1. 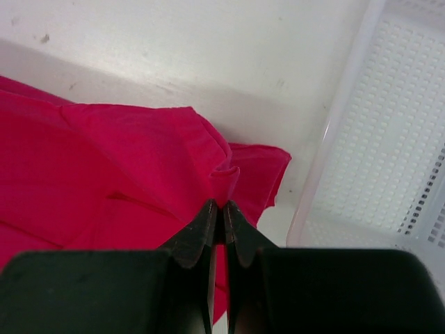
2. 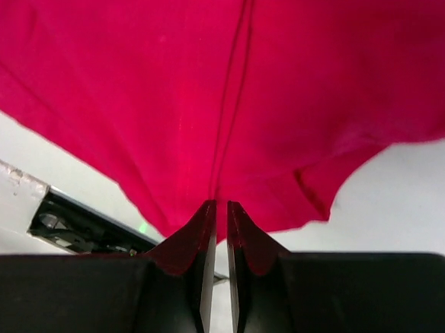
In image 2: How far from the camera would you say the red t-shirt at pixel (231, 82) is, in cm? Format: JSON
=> {"answer_cm": 14.6}
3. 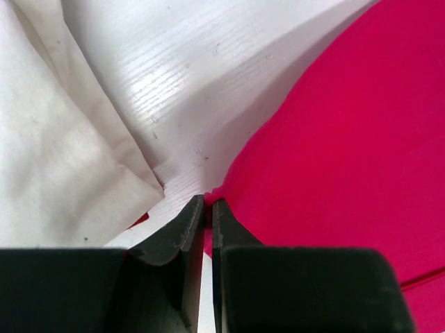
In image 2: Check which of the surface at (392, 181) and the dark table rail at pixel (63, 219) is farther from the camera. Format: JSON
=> {"answer": "dark table rail at pixel (63, 219)"}
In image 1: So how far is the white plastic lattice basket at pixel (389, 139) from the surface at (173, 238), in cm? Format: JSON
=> {"answer_cm": 36.8}
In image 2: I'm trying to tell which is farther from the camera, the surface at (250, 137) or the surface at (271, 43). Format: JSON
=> {"answer": "surface at (250, 137)"}
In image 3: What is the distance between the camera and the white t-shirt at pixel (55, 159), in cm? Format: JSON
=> {"answer_cm": 14.2}
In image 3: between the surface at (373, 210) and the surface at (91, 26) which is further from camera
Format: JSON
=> {"answer": "surface at (373, 210)"}
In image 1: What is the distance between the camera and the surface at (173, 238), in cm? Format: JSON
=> {"answer_cm": 9.0}
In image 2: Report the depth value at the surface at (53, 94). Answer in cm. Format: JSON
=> {"answer_cm": 17.2}
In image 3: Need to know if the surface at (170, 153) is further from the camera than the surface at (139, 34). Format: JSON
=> {"answer": true}
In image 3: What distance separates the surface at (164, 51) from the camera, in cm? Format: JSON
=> {"answer_cm": 19.7}
